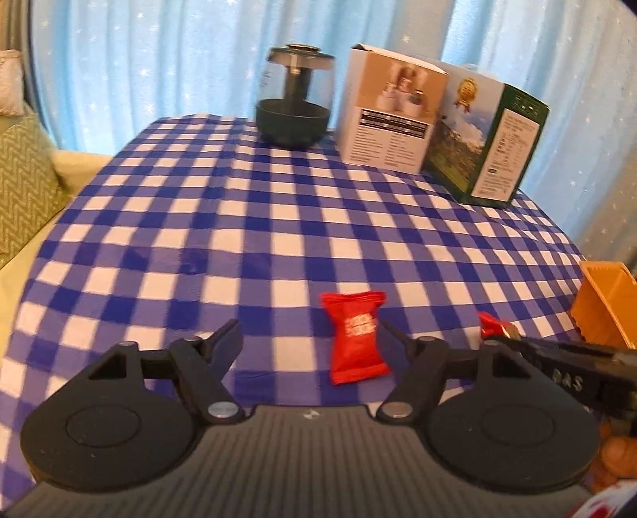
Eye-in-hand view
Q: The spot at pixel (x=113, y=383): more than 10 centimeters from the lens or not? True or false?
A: false
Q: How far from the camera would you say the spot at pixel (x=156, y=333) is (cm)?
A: around 18.8 centimeters
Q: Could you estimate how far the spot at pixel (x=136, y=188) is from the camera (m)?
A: around 0.310 meters
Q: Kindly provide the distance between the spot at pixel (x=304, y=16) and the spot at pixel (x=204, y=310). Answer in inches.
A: around 26.5 inches
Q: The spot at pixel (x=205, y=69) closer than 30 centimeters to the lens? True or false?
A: false
